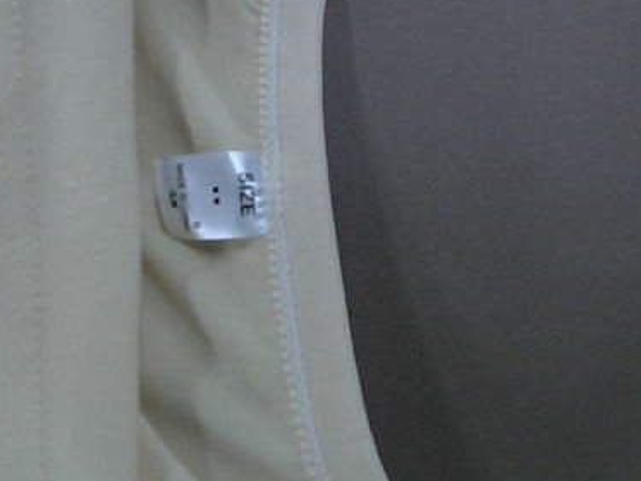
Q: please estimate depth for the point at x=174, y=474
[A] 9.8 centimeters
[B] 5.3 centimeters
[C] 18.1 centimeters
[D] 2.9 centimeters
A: C
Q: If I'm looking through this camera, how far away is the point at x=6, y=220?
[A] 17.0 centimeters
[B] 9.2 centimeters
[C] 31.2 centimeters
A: A
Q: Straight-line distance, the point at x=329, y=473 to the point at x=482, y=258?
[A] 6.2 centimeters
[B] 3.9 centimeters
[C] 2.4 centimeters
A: A
